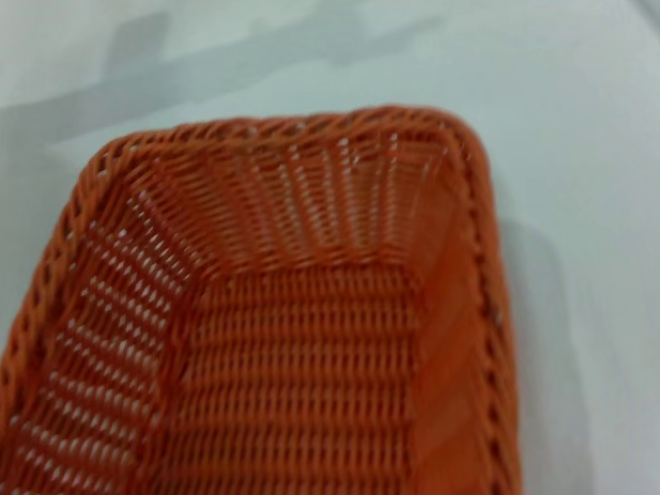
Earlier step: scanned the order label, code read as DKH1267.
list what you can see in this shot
a woven basket, a white surface
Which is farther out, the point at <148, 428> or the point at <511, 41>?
point at <511, 41>
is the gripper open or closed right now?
can't tell, gripper isn't in view
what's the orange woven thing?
a basket
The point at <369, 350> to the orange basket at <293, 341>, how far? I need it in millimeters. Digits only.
40
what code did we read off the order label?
The order label code was DKH1267.
